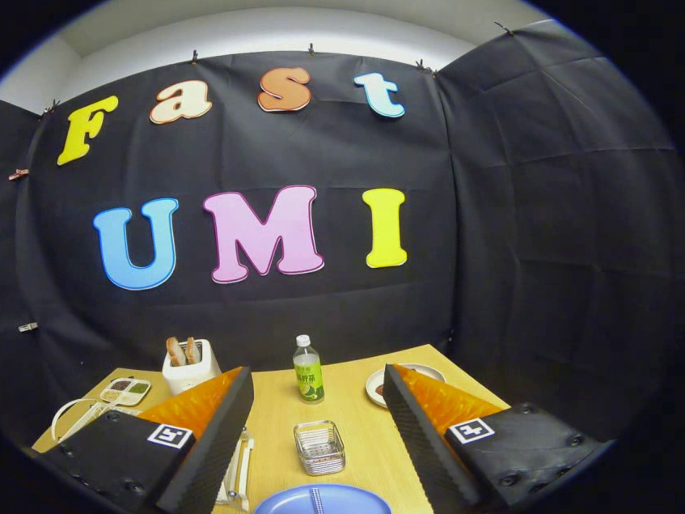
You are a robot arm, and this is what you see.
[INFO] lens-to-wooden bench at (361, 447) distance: 0.38 meters.
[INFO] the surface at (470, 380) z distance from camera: 0.57 meters.
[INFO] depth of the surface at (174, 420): 0.07 meters.
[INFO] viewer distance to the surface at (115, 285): 0.61 meters.
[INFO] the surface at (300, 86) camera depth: 0.75 meters.
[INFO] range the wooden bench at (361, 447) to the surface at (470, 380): 0.36 meters.
